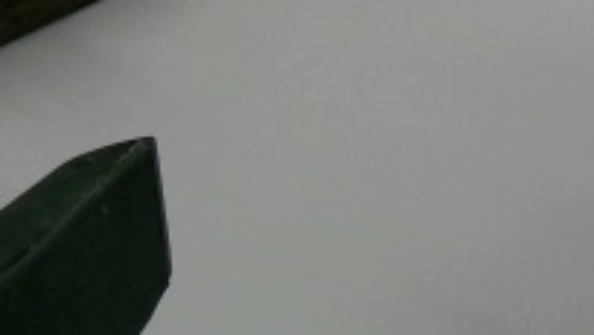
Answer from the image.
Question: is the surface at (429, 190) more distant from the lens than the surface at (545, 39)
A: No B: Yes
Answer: A

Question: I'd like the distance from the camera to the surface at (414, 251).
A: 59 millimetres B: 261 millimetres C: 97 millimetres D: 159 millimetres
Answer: B

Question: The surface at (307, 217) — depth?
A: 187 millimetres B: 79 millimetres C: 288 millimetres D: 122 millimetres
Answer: C

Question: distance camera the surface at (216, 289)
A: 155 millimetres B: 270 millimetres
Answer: B

